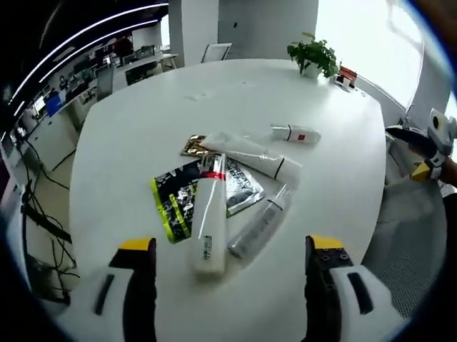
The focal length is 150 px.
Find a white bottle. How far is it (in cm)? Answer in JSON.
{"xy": [208, 239], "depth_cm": 15.0}
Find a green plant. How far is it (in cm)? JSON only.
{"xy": [305, 53], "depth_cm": 67.4}
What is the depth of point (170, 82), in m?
0.592
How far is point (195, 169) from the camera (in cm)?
25.7
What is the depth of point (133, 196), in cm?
22.0
